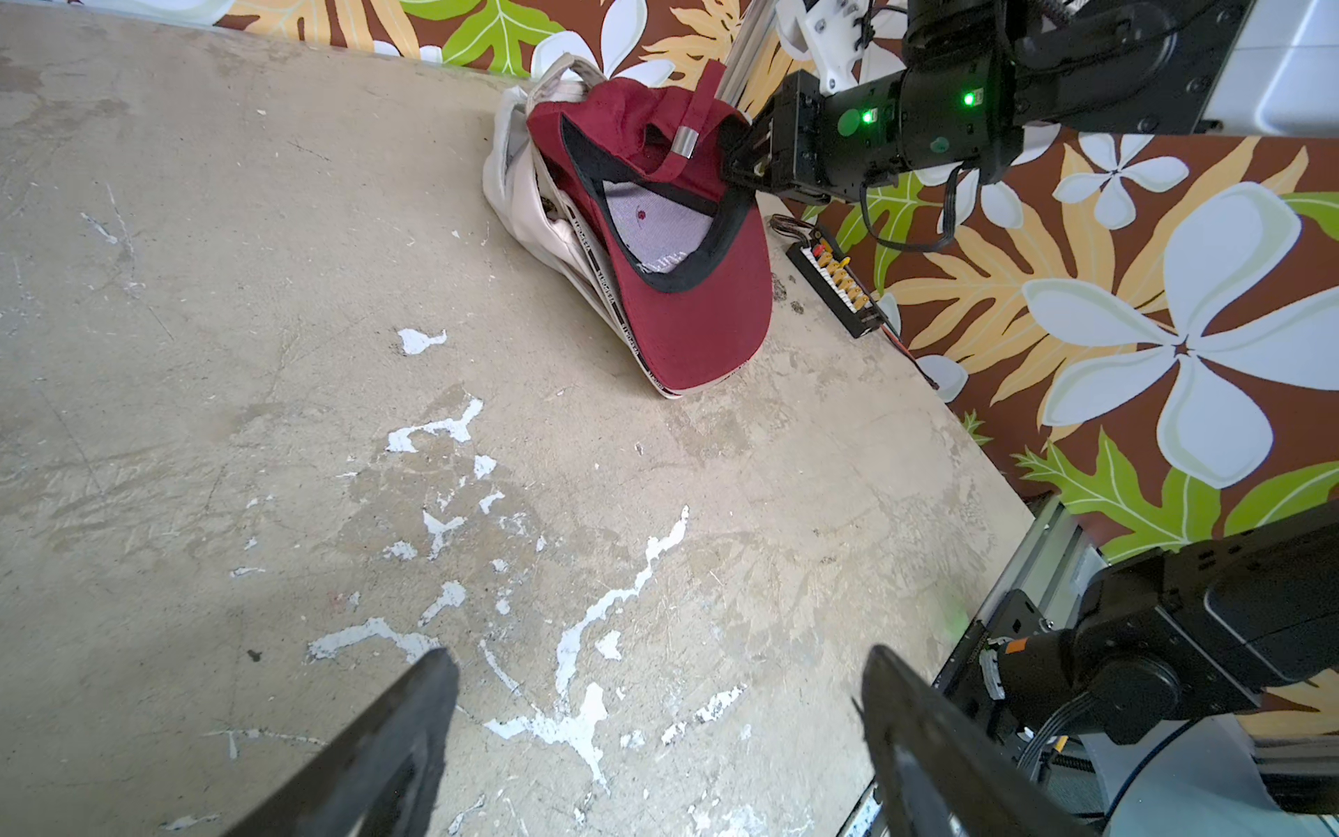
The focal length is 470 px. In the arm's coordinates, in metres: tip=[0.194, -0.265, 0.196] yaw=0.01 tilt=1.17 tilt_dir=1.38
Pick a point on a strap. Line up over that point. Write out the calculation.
Strap: at (699, 106)
Going straight down, the gripper lands at: (504, 749)
Offset right in the picture ≈ 0.050 m
Offset up in the picture ≈ 0.408 m
Picture right, in the arm's axes = (cos(yaw), sin(yaw)) = (cos(0.01), sin(0.01)) = (1.000, 0.010)
Picture up, in the arm's axes = (-sin(yaw), cos(yaw)) = (-0.010, 1.000)
Move = offset right × picture right + offset up × picture up = 0.050 × (1.000, 0.010) + 0.408 × (-0.010, 1.000) = (0.046, 0.408) m
Goal = tip + move = (0.194, -0.265) + (0.046, 0.408) = (0.240, 0.143) m
Length of the move = √(0.046² + 0.408²) = 0.411 m
Already lined up (within 0.02 m)? 0.411 ≥ 0.02, so no
